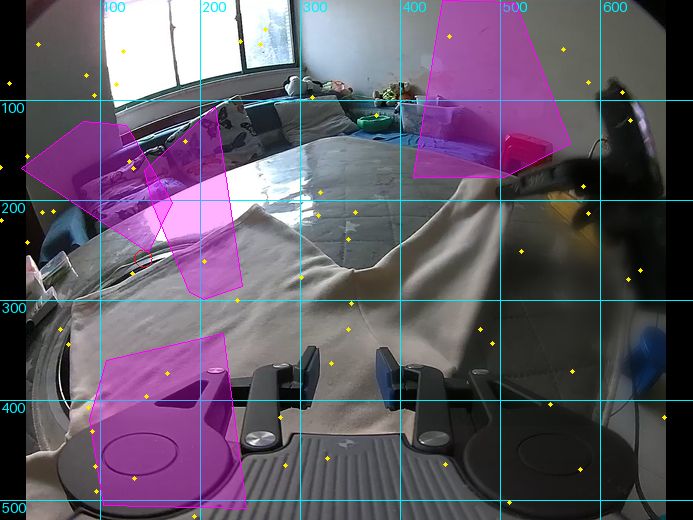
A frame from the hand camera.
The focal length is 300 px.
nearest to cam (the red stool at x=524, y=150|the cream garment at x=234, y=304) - the cream garment
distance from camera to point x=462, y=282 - 0.244 m
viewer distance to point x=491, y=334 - 0.204 m
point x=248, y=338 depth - 0.216 m
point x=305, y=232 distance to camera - 0.336 m
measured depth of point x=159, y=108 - 1.854 m
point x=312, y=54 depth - 2.498 m
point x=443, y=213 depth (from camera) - 0.303 m
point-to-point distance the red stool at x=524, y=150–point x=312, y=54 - 2.471 m
